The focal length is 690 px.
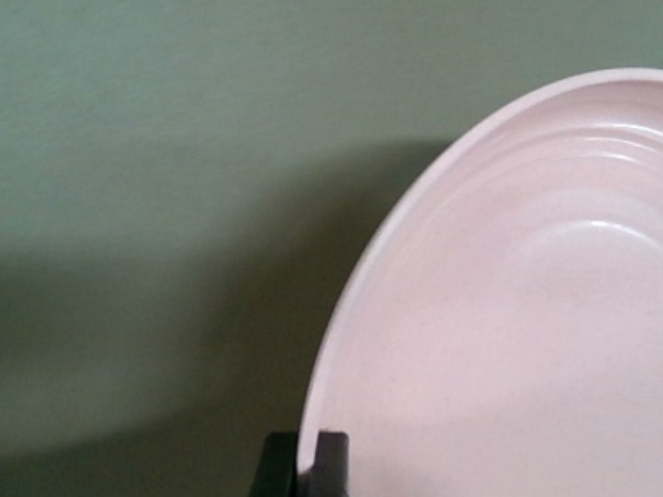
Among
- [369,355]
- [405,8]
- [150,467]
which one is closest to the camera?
[369,355]

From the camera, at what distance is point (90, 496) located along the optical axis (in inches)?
8.13

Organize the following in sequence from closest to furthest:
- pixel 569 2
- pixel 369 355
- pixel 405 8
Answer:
1. pixel 369 355
2. pixel 405 8
3. pixel 569 2

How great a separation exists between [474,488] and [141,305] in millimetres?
107

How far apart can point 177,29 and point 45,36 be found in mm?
37

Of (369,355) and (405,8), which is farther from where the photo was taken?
(405,8)

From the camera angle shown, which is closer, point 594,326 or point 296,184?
point 594,326

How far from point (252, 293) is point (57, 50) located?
9.1cm

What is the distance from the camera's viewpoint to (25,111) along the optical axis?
7.43 inches

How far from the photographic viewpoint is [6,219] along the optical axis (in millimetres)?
190

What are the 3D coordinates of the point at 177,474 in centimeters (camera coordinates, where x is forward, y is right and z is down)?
(21.7, -4.7, 6.9)

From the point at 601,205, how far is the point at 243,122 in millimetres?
109

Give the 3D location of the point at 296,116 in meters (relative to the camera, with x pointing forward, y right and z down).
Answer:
(0.222, -0.011, -0.043)

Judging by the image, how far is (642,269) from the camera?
0.20 meters

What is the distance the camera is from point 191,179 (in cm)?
21.0

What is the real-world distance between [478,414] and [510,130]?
74mm

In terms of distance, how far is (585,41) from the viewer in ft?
0.89

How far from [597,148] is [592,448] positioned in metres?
0.09

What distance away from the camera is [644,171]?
0.19 metres

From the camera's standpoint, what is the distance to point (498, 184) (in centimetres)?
17.6

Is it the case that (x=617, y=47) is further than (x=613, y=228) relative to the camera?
Yes

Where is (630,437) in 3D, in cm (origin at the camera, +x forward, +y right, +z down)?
(20.6, 8.9, 5.6)

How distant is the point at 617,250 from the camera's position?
193mm
